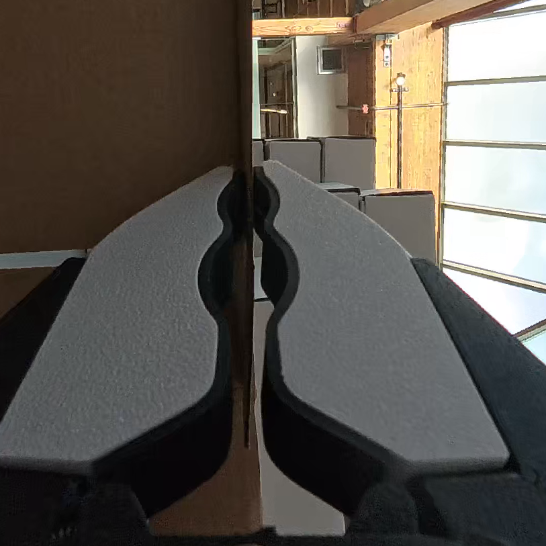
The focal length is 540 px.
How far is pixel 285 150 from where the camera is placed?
53.2cm

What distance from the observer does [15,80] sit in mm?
134

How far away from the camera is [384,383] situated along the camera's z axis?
0.251 feet

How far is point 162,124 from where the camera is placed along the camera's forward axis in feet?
0.472

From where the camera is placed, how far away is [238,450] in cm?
14.9
